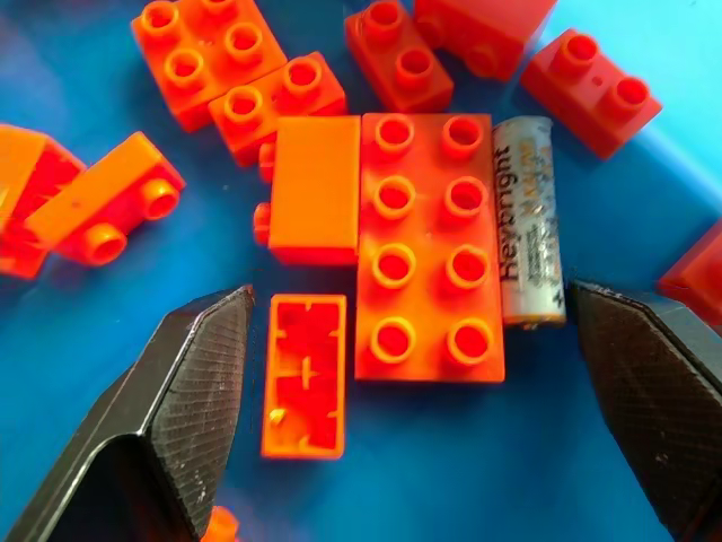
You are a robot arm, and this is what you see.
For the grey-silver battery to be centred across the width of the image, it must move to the left.
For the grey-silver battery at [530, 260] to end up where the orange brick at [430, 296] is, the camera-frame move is 2.1 cm to the left, 0.7 cm down and 0.1 cm back.
